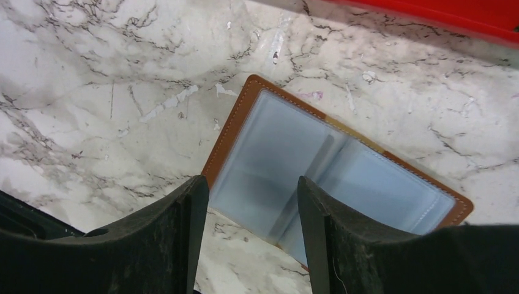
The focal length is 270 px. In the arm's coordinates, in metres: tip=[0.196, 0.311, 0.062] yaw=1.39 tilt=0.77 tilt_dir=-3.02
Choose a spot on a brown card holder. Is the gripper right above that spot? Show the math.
Brown card holder: pixel (281, 142)
Going straight down, the gripper lands at: (269, 167)
Offset right in the image ≈ 0.009 m
Offset up in the image ≈ 0.018 m
Image right, in the arm's axes = (cos(yaw), sin(yaw)) = (cos(1.39), sin(1.39)) = (0.180, 0.984)
Image up, in the arm's axes = (-sin(yaw), cos(yaw)) = (-0.984, 0.180)
Move = offset right · image right + offset up · image up = 0.009 · (0.180, 0.984) + 0.018 · (-0.984, 0.180) = (-0.016, 0.012) m
Goal = tip + move = (0.196, 0.311) + (-0.016, 0.012) = (0.180, 0.323) m
Length of the move = √((-0.016)² + 0.012²) = 0.02000 m
Lined up (within 0.02 m)? 0.02000 ≥ 0.02, so no
